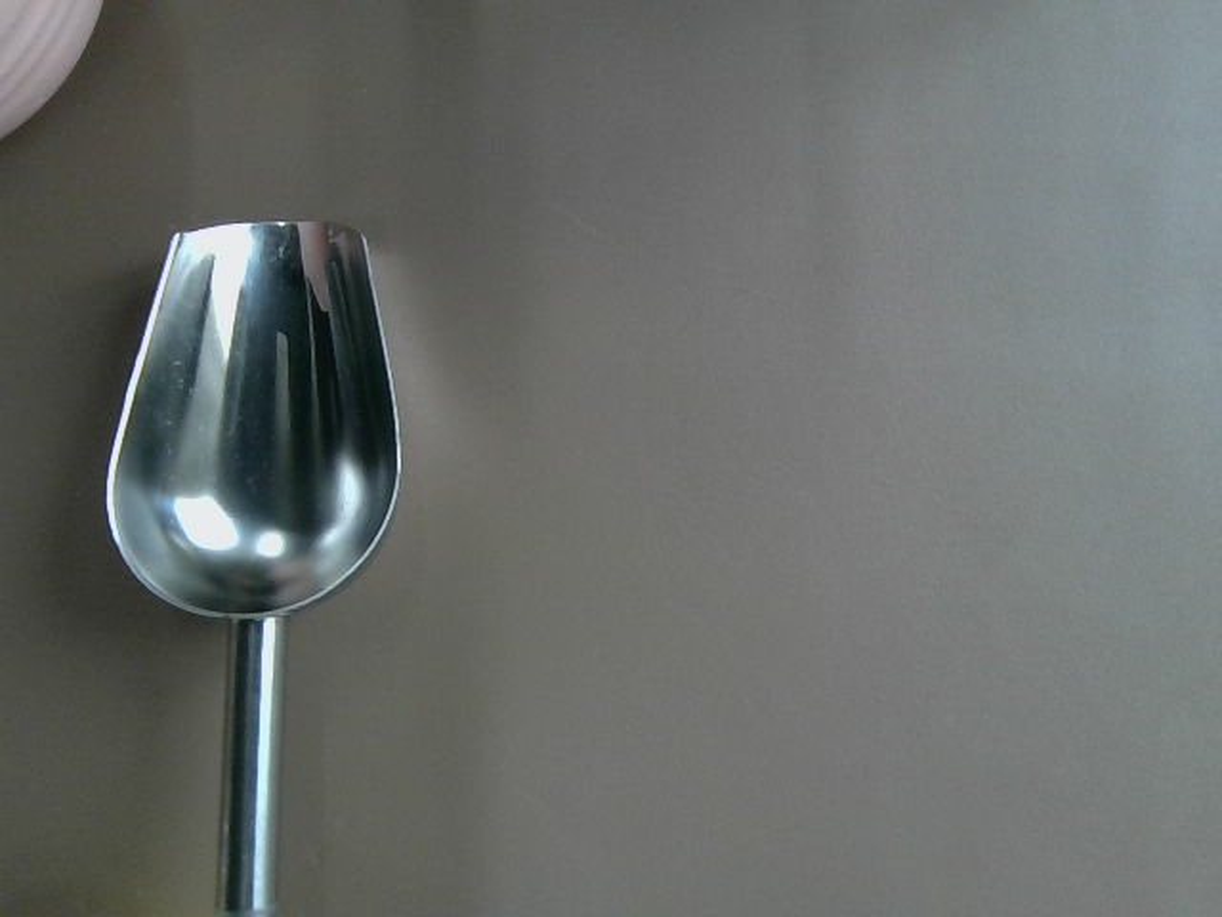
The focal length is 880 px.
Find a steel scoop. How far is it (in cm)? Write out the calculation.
Pixel: (260, 447)
Endpoints: (110, 528), (339, 585)
Size in the image = √((339 - 110)² + (585 - 528)²) = 236 px
True size ≈ 7.7 cm
Depth = focal length × true size / size in the image = 880 × 7.7 / 236 = 28.7 cm
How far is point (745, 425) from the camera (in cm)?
33.5
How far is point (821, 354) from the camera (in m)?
0.336
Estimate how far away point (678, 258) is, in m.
0.336
